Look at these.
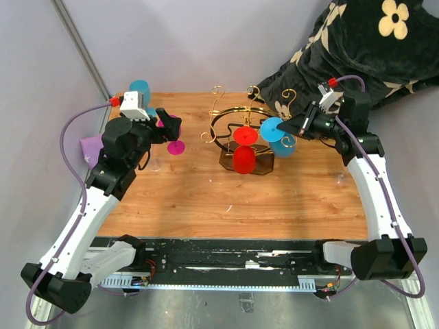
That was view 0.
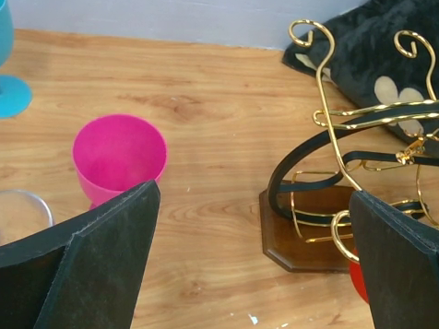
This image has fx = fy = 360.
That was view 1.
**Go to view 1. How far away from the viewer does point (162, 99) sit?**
58.5 centimetres

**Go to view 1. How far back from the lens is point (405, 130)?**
61.0 centimetres

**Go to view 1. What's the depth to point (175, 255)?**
47.1 centimetres

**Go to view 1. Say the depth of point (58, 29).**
59.7 centimetres

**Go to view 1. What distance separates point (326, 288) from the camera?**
49.4 centimetres

